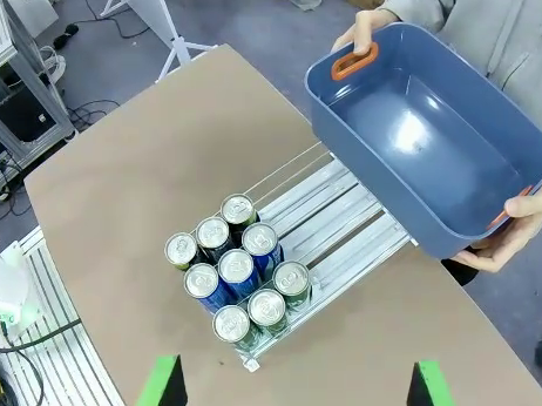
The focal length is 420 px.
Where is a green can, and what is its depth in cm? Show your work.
Location: (291, 273)
Edge pixels: (279, 292), (309, 273)
Span in the image = sqrt((309 - 279)^2 + (292 - 273)^2) = 36 px
Physical span: about 4.9 cm
Depth = focal length * physical span / span in the image = 420 * 4.9 / 36 = 57.2 cm
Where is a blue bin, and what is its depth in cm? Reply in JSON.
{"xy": [432, 139], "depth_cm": 52.9}
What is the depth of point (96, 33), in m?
2.240
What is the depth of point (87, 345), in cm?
84.6
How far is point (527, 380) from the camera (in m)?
0.632
